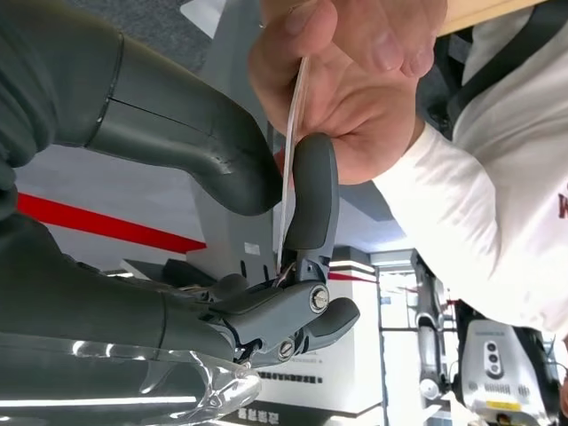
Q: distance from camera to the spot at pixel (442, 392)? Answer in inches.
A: 66.1 inches.
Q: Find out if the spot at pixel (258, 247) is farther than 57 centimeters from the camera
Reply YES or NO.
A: YES.
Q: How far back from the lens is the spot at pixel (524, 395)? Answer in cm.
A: 144.1 centimeters.
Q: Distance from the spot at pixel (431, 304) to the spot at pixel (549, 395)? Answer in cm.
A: 54.7 centimeters.
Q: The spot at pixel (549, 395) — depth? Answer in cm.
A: 142.6 centimeters.
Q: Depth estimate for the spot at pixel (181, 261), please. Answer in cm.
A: 101.9 centimeters.
